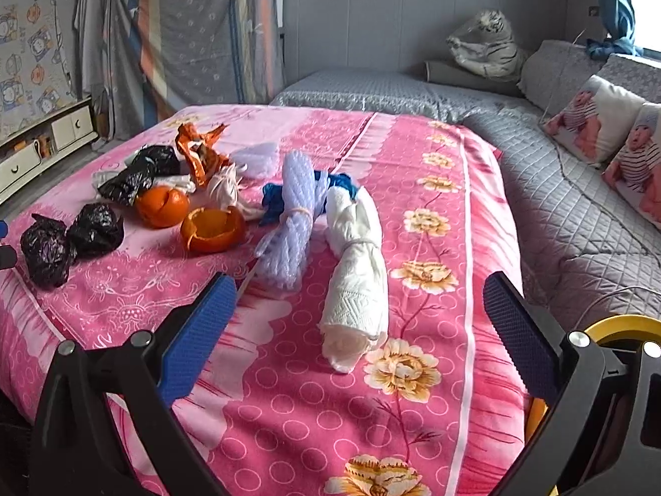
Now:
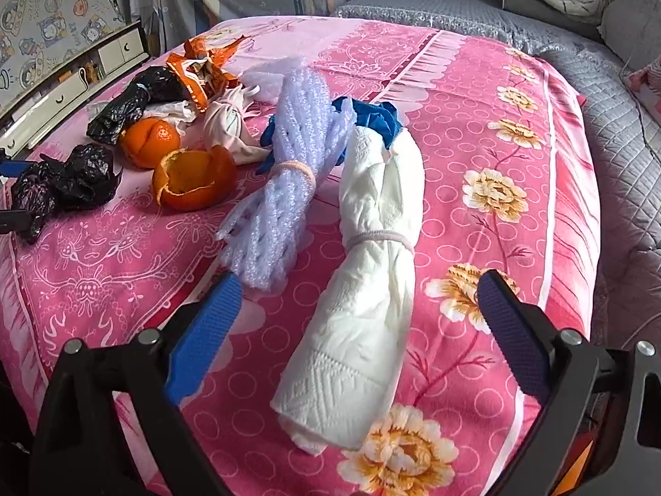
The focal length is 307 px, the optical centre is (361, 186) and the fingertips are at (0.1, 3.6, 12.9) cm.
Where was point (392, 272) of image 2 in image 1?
[371, 257]
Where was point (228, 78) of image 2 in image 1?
[221, 158]
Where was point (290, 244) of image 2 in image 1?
[304, 256]
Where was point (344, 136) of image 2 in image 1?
[324, 193]
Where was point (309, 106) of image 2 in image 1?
[304, 173]
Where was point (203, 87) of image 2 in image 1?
[202, 164]
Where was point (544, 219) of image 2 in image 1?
[462, 232]
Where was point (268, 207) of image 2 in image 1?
[292, 231]
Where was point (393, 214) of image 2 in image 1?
[365, 230]
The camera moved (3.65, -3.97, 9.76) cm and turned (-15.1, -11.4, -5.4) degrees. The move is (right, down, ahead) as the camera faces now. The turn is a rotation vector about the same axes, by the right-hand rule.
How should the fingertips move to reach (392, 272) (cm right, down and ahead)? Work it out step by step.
Match in image 1: (371, 257)
Lens distortion: small
With the camera's turn undone = (371, 257) rotated by (15.1, 11.4, 5.4) degrees = (430, 179)
Disparity in y = 179 - 272 = -93 px
Pixels from centre = 179 - 186 = -7 px
Depth = (focal length · move down - pixels from centre · move ahead) / disparity = (307 · (-3.97) - (-7) · 9.76) / (-93) = (-1218.79 - (-68.32)) / (-93) = -1150.47 / (-93) = 12.4 cm
Right of the camera = (x - centre x) · depth / focal length = (392 - 361) · 12.4 / 307 = 1.3 cm
Down from the camera = (y - centre y) · depth / focal length = (272 - 186) · 12.4 / 307 = 3.5 cm
From the fingertips = (right, down, depth) - fingertips = (1.3, 3.5, 12.4) - (0.1, 3.6, 12.9) = (1.2, -0.1, -0.5) cm
Between the fingers? yes
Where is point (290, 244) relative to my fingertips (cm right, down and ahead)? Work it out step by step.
Match in image 1: (304, 256)
Lens distortion: small
With the camera's turn undone = (304, 256) rotated by (15.1, 11.4, 5.4) degrees = (364, 171)
Disparity in x = 364 - 290 = 74 px
Pixels from centre = 364 - 361 = 3 px
Depth = (focal length · move right - pixels from centre · move ahead) / disparity = (307 · 3.65 - 3 · 9.76) / 74 = (1120.55 - 29.28) / 74 = 1091.27 / 74 = 14.7 cm
Right of the camera = (x - centre x) · depth / focal length = (290 - 361) · 14.7 / 307 = -3.4 cm
Down from the camera = (y - centre y) · depth / focal length = (244 - 186) · 14.7 / 307 = 2.8 cm
From the fingertips = (right, down, depth) - fingertips = (-3.4, 2.8, 14.7) - (0.1, 3.6, 12.9) = (-3.5, -0.8, 1.8) cm
Between the fingers? no
